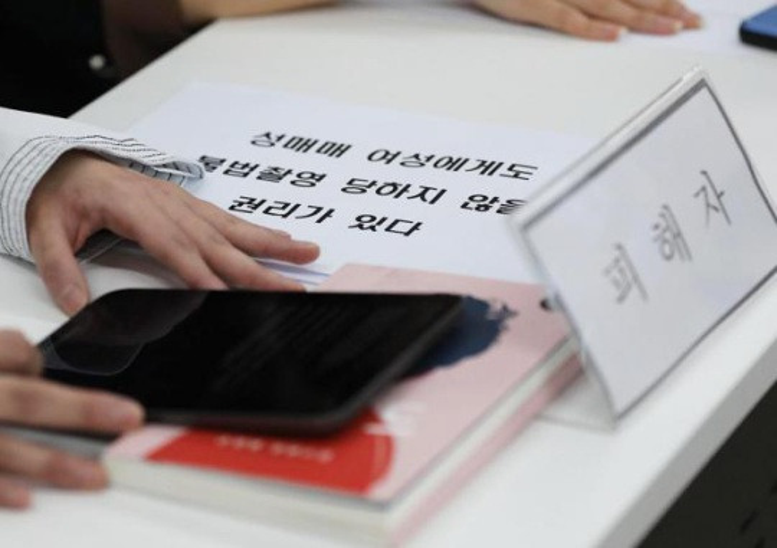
Query: What's the overall length of the black smartphone located at 246,353? No need to be exact. Don't use digits.
Result: one hundred sixty-seven millimetres
Query: What's the depth to the document located at 361,174? No need to be exact. Don't use digits.
Result: one thousand two hundred eight millimetres
Query: Camera-to-black smartphone located at 246,353 range? No need to be exact. Don't use digits.
Result: nine hundred eighty-four millimetres
